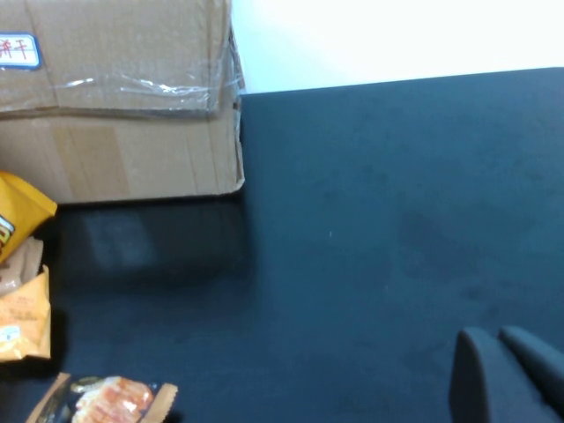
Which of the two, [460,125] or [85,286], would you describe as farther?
[460,125]

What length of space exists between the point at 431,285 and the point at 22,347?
28.8 centimetres

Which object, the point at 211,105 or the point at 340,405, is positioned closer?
the point at 340,405

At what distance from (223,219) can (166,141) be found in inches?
3.19

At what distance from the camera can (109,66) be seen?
389 millimetres

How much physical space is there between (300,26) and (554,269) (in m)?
0.369

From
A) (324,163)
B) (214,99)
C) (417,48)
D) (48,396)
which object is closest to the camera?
(48,396)

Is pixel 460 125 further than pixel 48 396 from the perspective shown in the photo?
Yes

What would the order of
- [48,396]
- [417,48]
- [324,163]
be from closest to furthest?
[48,396], [324,163], [417,48]

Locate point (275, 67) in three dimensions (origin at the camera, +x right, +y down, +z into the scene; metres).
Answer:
(-0.006, -0.183, 0.632)

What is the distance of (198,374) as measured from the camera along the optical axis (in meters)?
0.352

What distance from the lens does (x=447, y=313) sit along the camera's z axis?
38.5 cm

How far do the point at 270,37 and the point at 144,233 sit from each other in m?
0.289

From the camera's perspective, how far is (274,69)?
24.91 inches

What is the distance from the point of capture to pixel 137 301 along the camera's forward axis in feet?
1.305

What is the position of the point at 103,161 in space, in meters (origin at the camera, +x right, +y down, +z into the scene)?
(-0.149, -0.052, 0.452)

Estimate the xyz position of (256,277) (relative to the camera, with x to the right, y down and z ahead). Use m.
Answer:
(-0.019, 0.042, 0.413)

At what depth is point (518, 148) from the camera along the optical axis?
0.531 meters

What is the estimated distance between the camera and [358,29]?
611 mm

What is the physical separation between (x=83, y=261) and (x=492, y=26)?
51.5cm

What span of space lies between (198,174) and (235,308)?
136 mm

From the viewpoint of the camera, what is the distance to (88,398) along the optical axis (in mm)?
318

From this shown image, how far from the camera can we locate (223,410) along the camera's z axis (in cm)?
33.3
